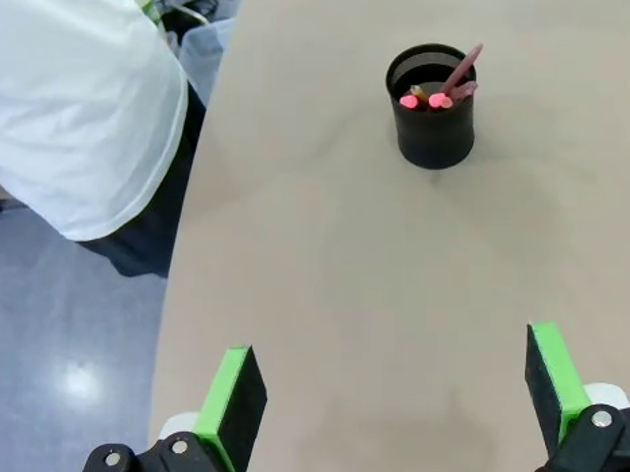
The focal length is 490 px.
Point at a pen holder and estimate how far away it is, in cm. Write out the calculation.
Position in the image: (435, 139)
Edges: (420, 46), (445, 168)
Span in the image = √((445 − 420)² + (168 − 46)²) = 125 px
True span ≈ 12.6 cm
Distance from the camera = focal length × true span / span in the image = 490 × 12.6 / 125 = 49.4 cm
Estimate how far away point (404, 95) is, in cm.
46.8
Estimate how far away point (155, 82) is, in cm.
61.7
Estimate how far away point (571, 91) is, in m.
0.52
